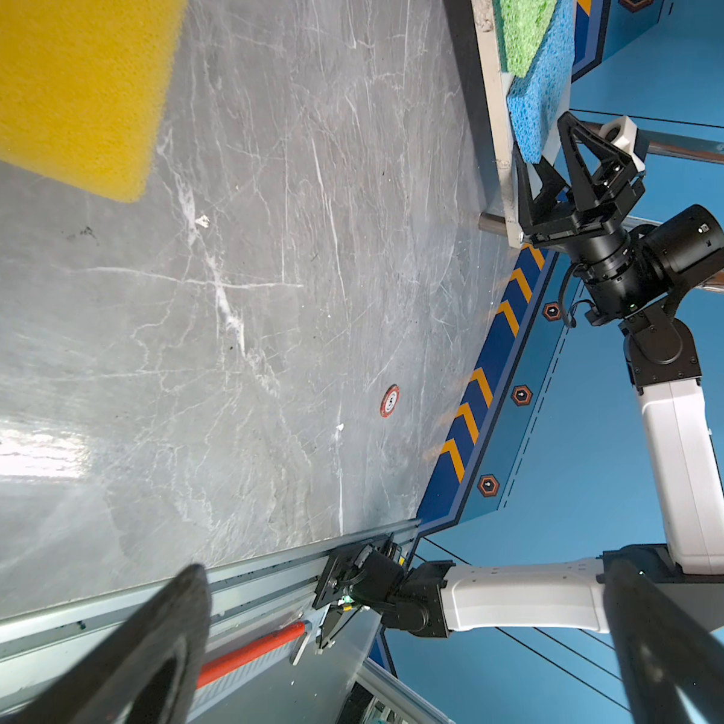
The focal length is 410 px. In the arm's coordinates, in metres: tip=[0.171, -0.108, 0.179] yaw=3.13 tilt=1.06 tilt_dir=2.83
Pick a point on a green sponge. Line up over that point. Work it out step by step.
Green sponge: at (526, 26)
Spot straight below the gripper: (19, 334)
Error right in the image ≈ 0.325 m
Error up in the image ≈ 0.074 m
Image right, in the arm's axes = (cos(yaw), sin(yaw)) = (cos(3.13), sin(3.13)) = (-1.000, 0.012)
Image up, in the arm's axes = (-sin(yaw), cos(yaw)) = (-0.012, -1.000)
Move = error right × image right + error up × image up = 0.325 × (-1.000, 0.012) + 0.074 × (-0.012, -1.000) = (-0.326, -0.070) m
Target = tip + move = (0.171, -0.108) + (-0.326, -0.070) = (-0.155, -0.178) m
Distance to move = √((-0.326)² + (-0.070)²) = 0.333 m
Already lined up (within 0.02 m)? 0.333 ≥ 0.02, so no
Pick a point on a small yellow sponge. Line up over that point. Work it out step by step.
Small yellow sponge: at (27, 81)
Spot straight below the gripper: (19, 334)
Error right in the image ≈ 0.034 m
Error up in the image ≈ 0.077 m
Image right, in the arm's axes = (cos(yaw), sin(yaw)) = (cos(3.13), sin(3.13)) = (-1.000, 0.012)
Image up, in the arm's axes = (-sin(yaw), cos(yaw)) = (-0.012, -1.000)
Move = error right × image right + error up × image up = 0.034 × (-1.000, 0.012) + 0.077 × (-0.012, -1.000) = (-0.035, -0.077) m
Target = tip + move = (0.171, -0.108) + (-0.035, -0.077) = (0.136, -0.185) m
Distance to move = √((-0.035)² + (-0.077)²) = 0.085 m
Already lined up (within 0.02 m)? 0.085 ≥ 0.02, so no
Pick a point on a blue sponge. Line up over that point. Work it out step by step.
Blue sponge: at (534, 94)
Spot straight below the gripper: (19, 334)
Error right in the image ≈ 0.381 m
Error up in the image ≈ 0.025 m
Image right, in the arm's axes = (cos(yaw), sin(yaw)) = (cos(3.13), sin(3.13)) = (-1.000, 0.012)
Image up, in the arm's axes = (-sin(yaw), cos(yaw)) = (-0.012, -1.000)
Move = error right × image right + error up × image up = 0.381 × (-1.000, 0.012) + 0.025 × (-0.012, -1.000) = (-0.381, -0.020) m
Target = tip + move = (0.171, -0.108) + (-0.381, -0.020) = (-0.210, -0.128) m
Distance to move = √((-0.381)² + (-0.020)²) = 0.382 m
Already lined up (within 0.02 m)? 0.382 ≥ 0.02, so no
